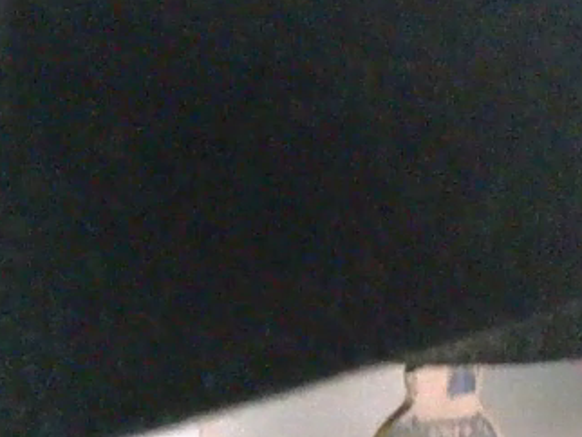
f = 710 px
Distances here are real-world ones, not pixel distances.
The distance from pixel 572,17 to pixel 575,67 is 0.2 cm.
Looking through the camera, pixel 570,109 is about 3.2 cm away.
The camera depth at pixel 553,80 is 3.2 cm.
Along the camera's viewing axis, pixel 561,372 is 15.1 cm out.
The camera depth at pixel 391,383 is 15.0 cm.
